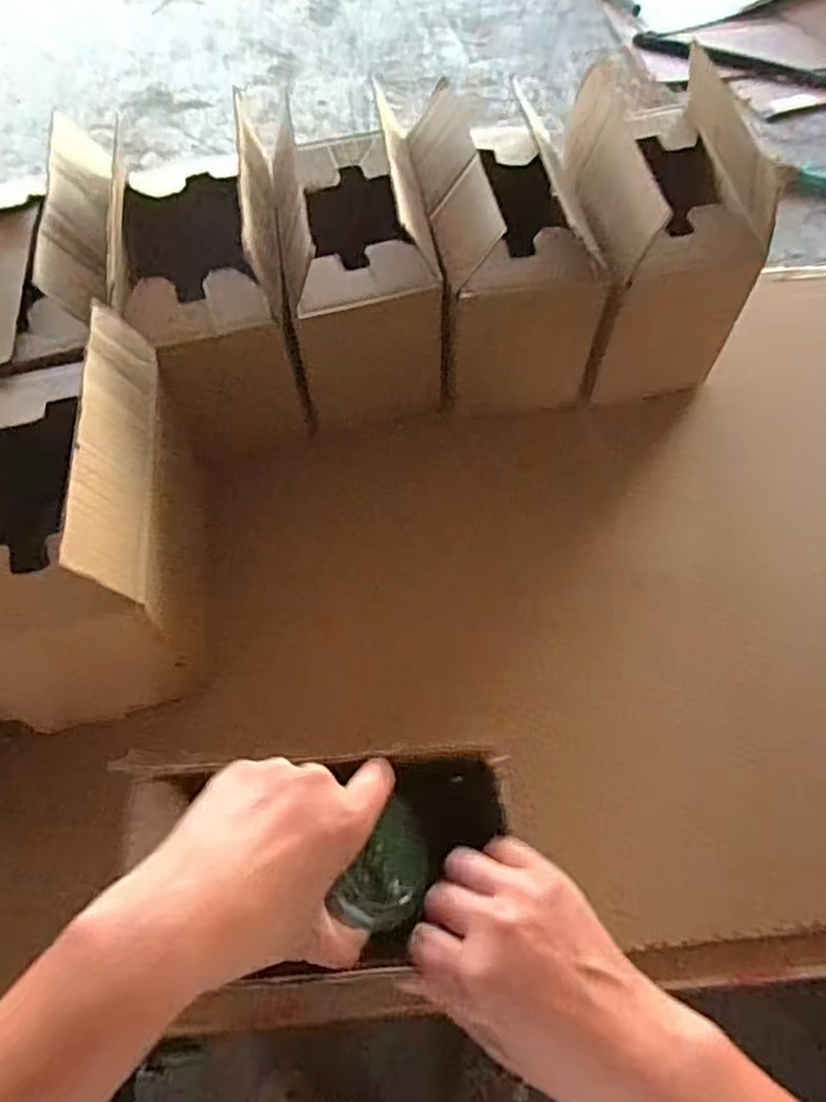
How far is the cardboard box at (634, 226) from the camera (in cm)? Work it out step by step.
Opposite edges: (602, 65), (634, 401)
Real size ≈ 33.2 cm
Size in pixels = √((634 - 602)² + (401 - 65)²) = 338 px
Focal length ≈ 680 px
Depth = focal length × real size / size in pixels = 680 × 33.2 / 338 = 66.8 cm
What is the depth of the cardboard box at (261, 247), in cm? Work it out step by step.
Opposite edges: (236, 93), (240, 440)
Real size ≈ 32.4 cm
Size in pixels = √((240 - 236)² + (440 - 93)²) = 347 px
Depth = focal length × real size / size in pixels = 680 × 32.4 / 347 = 63.5 cm
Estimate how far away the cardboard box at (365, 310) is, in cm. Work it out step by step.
Opposite edges: (334, 169), (399, 415)
Real size ≈ 25.2 cm
Size in pixels = √((399 - 334)² + (415 - 169)²) = 254 px
Depth = focal length × real size / size in pixels = 680 × 25.2 / 254 = 67.5 cm
